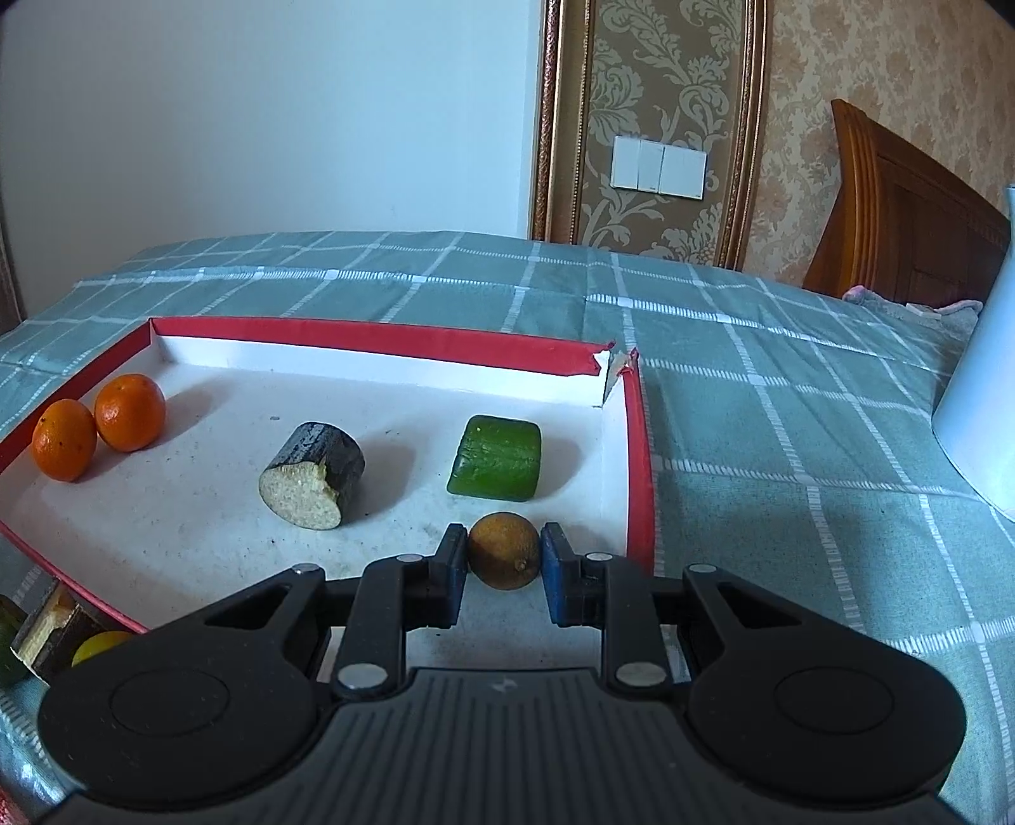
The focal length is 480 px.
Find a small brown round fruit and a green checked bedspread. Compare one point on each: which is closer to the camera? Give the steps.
Small brown round fruit: at (505, 551), depth ≈ 12.7 cm
Green checked bedspread: at (793, 457), depth ≈ 22.8 cm
Comparison: 12.7 < 22.8
Closer: small brown round fruit
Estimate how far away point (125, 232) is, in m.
0.676
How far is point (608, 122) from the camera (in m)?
0.628
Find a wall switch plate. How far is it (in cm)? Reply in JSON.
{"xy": [653, 167], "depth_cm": 67.4}
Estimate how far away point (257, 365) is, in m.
0.265
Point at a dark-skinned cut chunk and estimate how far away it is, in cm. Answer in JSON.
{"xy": [314, 475], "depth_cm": 15.7}
